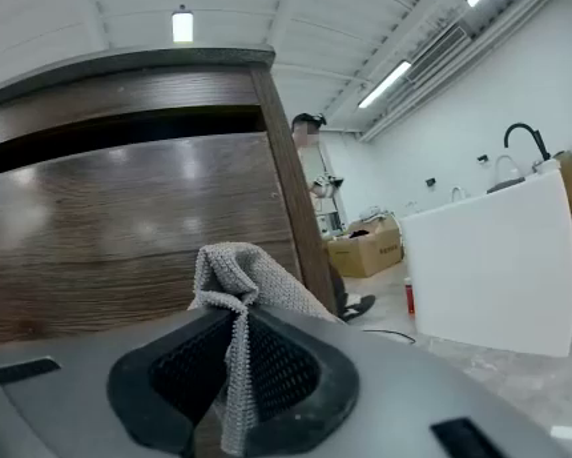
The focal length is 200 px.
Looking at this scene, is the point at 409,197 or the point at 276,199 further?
the point at 409,197

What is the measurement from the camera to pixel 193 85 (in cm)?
11.0

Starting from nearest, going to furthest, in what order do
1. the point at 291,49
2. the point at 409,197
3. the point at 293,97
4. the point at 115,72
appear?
the point at 115,72, the point at 291,49, the point at 293,97, the point at 409,197

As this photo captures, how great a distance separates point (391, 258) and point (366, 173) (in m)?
2.422

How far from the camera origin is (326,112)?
12.038 ft

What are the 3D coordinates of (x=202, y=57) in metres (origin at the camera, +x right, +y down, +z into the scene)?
(-0.056, -0.129, 0.110)

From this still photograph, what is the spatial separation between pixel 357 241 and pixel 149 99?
240.4 cm

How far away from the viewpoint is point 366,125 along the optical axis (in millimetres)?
4330

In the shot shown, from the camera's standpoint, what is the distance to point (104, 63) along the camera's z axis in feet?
0.248

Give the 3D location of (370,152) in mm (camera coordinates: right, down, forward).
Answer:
(2034, -1726, 4492)

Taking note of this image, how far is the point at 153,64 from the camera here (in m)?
0.096

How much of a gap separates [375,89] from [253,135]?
3.734 m

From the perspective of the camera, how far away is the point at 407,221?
927 mm

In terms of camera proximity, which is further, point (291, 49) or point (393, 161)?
point (393, 161)

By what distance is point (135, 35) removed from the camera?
1078mm

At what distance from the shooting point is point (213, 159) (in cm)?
11.3

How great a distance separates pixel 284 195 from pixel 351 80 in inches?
152.40

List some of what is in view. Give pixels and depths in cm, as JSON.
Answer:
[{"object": "grey knitted cloth", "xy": [244, 290], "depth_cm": 10.6}]
